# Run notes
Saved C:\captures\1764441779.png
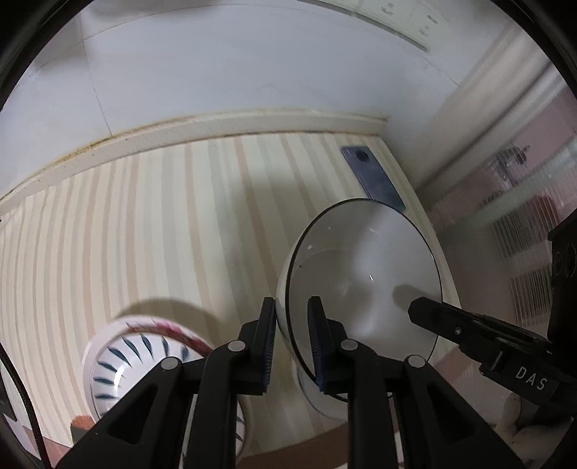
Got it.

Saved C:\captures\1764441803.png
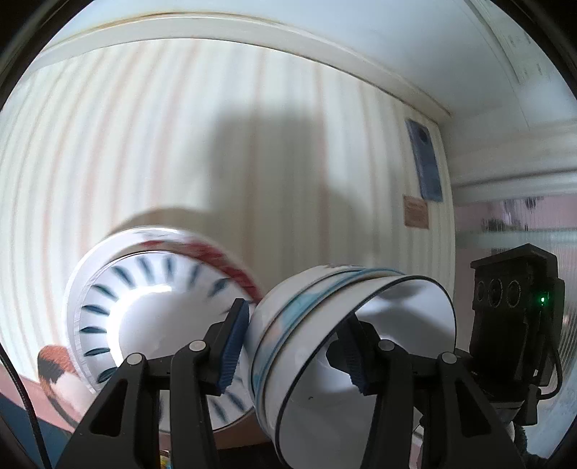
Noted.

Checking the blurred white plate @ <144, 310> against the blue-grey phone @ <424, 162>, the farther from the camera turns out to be the blue-grey phone.
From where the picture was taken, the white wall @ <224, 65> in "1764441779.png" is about 21.7cm away.
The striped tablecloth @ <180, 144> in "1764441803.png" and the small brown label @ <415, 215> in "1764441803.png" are 34.3cm apart.
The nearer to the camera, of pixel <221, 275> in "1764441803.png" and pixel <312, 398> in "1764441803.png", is pixel <312, 398> in "1764441803.png".
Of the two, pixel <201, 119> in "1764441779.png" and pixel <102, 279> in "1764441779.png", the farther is pixel <201, 119> in "1764441779.png".
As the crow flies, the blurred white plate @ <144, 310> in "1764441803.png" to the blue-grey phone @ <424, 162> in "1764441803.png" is 45.6cm.
